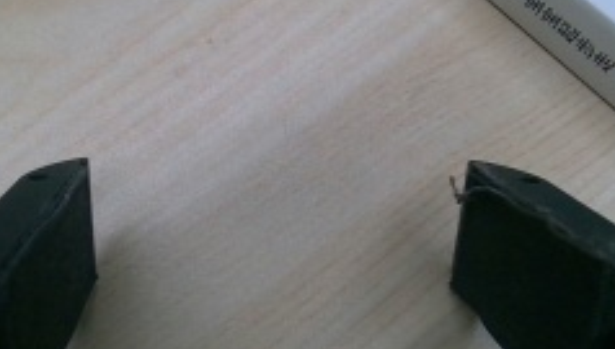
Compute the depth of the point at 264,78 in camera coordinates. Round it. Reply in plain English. From the lens, the point at 264,78 is about 12 cm away.
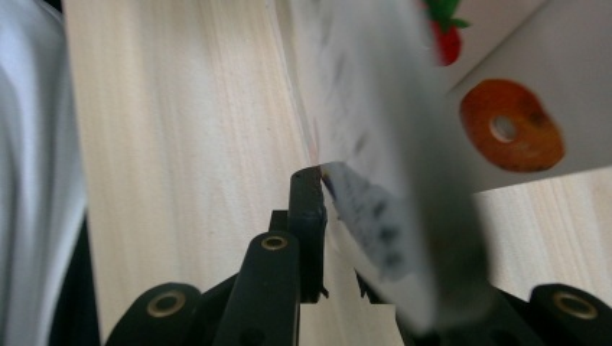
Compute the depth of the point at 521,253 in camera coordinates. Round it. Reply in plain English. From the lens, the point at 521,253 is about 14 cm away.
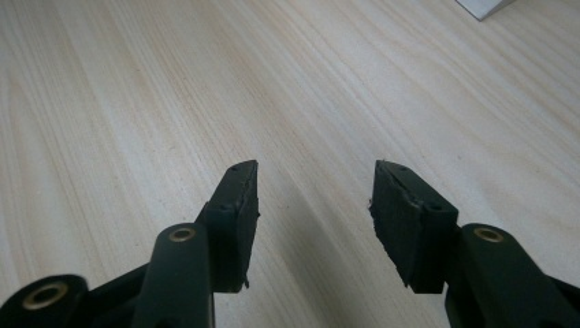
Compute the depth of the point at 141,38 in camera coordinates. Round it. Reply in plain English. From the lens, the point at 141,38 is about 17 cm away.
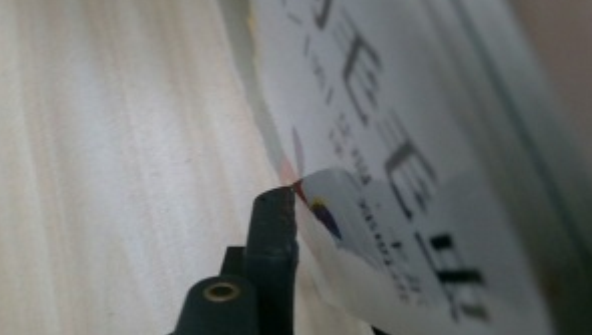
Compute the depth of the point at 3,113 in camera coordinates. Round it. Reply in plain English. From the lens, the point at 3,113 is about 15 cm away.
